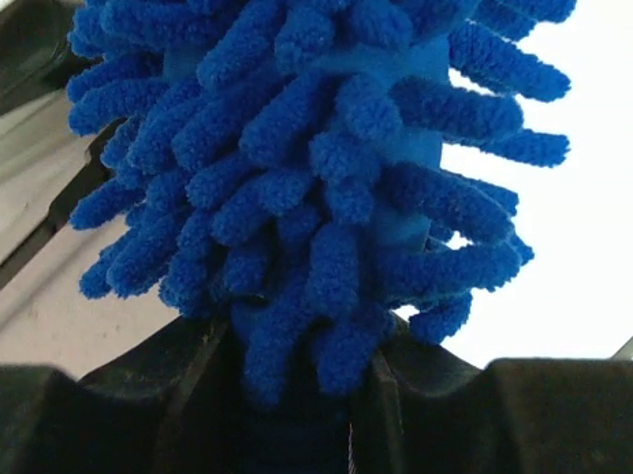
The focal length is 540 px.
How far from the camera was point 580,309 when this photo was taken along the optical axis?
8.87 inches

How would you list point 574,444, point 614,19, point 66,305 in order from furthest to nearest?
point 66,305 > point 614,19 > point 574,444

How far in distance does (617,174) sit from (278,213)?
182 millimetres

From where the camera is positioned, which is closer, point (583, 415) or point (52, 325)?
point (583, 415)

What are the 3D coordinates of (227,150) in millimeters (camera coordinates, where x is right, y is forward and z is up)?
(-15, 90, 15)

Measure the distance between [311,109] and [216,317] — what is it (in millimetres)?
43

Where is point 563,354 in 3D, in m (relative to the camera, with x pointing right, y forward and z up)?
(0.103, 0.229, -0.049)

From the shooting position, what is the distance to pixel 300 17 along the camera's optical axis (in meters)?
0.081

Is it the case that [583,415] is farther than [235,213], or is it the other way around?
[235,213]

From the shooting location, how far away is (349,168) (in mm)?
83

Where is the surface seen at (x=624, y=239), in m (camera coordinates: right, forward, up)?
(0.124, 0.220, -0.001)

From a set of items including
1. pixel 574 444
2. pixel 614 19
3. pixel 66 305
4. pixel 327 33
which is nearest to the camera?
pixel 574 444

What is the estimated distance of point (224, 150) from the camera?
0.090 m

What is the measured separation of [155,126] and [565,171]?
180 mm

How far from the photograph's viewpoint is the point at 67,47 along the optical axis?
0.570 ft

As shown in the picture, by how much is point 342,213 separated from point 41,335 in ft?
0.716

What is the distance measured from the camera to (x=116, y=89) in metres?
0.101

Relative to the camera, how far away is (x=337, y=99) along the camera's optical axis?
8.4cm

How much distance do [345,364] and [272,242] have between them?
0.024 meters

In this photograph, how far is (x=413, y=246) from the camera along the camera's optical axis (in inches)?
3.77

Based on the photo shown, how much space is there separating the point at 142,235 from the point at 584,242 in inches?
7.36

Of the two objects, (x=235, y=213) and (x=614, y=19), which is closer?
(x=235, y=213)

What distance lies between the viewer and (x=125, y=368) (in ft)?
0.257
